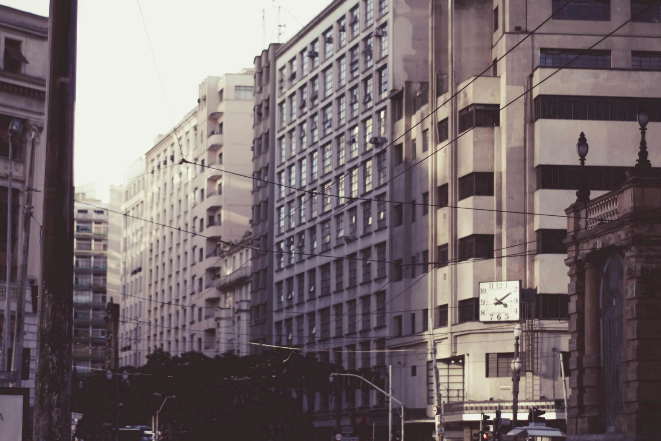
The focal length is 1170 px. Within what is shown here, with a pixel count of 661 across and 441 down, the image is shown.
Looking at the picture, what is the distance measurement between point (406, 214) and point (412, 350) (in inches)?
344

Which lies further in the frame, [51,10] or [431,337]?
[431,337]

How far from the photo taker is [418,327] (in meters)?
72.8

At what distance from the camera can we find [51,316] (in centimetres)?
760

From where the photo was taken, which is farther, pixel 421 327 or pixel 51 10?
pixel 421 327

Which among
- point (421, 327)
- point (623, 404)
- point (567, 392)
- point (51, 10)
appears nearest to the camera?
point (51, 10)

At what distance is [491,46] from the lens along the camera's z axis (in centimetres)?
7198

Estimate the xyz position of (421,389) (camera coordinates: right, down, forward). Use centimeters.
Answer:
(551, 1023, 7124)

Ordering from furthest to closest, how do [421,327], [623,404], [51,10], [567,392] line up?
[421,327] → [567,392] → [623,404] → [51,10]

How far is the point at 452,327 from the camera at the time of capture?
6764 cm

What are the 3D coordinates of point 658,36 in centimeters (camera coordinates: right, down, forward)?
(1898, -1067, 6869)

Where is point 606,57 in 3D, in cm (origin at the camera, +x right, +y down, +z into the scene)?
(1600, -947, 6871)

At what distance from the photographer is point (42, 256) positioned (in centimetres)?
764

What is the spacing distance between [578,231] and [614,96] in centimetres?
3056

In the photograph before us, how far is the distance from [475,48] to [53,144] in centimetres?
6567

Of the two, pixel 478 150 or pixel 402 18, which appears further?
pixel 402 18

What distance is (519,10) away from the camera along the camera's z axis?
222 ft

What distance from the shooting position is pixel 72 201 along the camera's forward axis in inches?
301

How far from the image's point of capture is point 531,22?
67347mm

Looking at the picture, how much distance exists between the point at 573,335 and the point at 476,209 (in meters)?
29.9

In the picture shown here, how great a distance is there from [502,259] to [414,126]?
12.1 meters

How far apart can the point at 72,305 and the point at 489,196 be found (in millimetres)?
59684

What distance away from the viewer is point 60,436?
297 inches
